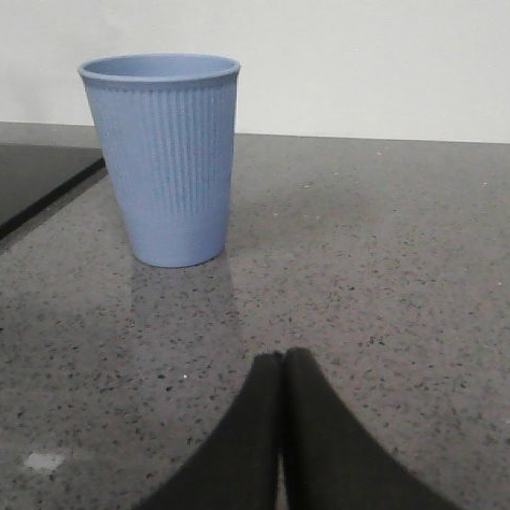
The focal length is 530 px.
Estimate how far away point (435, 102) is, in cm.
52.8
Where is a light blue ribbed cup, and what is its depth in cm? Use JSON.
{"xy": [163, 108], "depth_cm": 24.8}
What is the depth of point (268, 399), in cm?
8.6
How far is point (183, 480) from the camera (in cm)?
6.3
